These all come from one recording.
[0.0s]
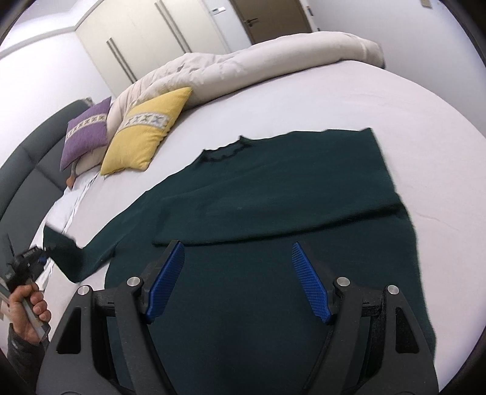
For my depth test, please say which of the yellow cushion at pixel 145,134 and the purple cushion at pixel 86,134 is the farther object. the purple cushion
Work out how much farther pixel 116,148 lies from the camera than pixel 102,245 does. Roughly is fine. 250 mm
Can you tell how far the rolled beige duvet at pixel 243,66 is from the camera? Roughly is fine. 536 mm
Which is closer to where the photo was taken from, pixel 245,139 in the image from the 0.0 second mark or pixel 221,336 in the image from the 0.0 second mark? pixel 221,336 in the image from the 0.0 second mark
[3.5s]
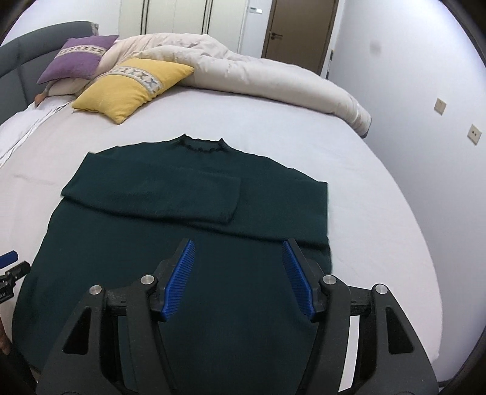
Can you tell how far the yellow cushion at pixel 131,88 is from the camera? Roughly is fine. 478 mm
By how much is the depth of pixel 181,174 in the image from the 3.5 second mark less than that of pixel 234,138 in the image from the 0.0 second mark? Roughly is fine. 98 mm
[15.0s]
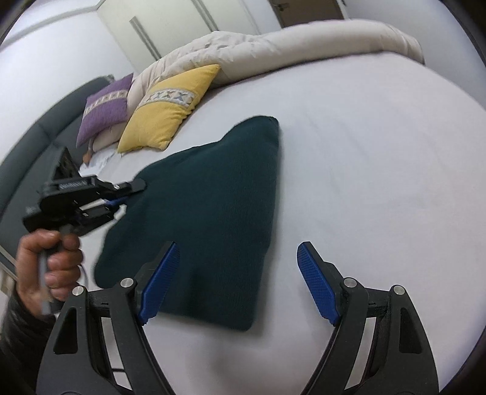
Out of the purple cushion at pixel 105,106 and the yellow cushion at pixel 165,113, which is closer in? the yellow cushion
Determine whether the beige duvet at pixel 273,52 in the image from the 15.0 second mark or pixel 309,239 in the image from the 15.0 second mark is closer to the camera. pixel 309,239 in the image from the 15.0 second mark
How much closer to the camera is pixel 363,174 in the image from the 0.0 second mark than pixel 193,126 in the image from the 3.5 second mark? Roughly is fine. 251 mm
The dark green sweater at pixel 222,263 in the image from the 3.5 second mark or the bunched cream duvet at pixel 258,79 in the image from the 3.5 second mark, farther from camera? the bunched cream duvet
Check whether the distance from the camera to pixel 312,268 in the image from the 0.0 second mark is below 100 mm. yes
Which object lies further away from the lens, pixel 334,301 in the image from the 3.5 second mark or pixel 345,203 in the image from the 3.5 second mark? pixel 345,203 in the image from the 3.5 second mark
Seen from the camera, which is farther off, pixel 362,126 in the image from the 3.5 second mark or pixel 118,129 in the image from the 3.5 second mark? pixel 362,126 in the image from the 3.5 second mark
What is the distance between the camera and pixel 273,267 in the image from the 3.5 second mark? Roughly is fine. 215 mm
